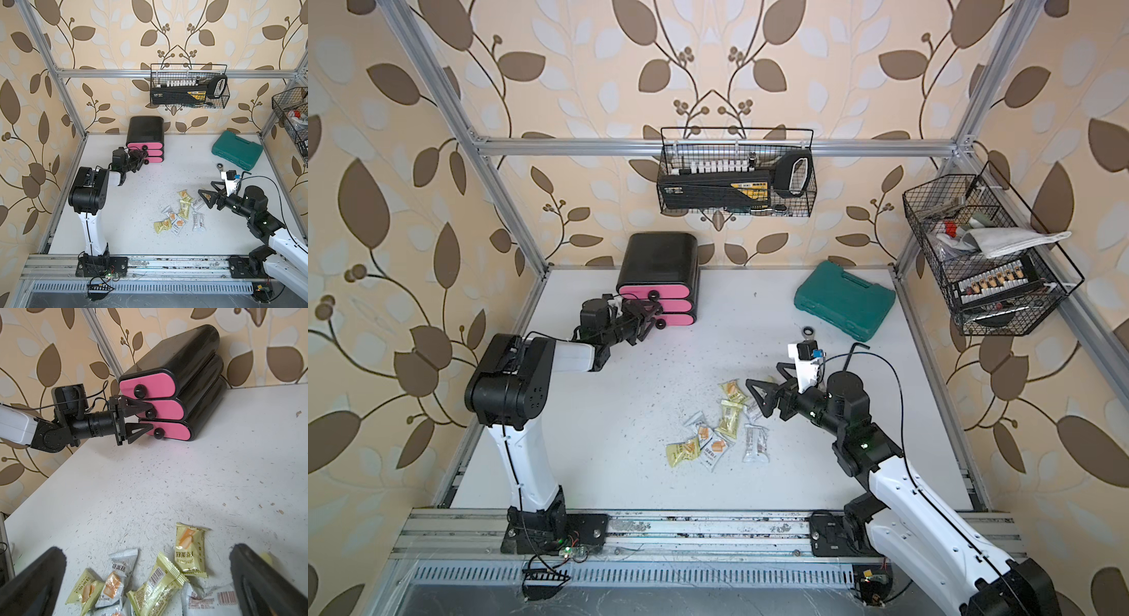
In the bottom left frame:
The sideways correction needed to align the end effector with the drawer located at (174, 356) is 6.2cm right.
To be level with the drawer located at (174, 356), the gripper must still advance 35.6cm.
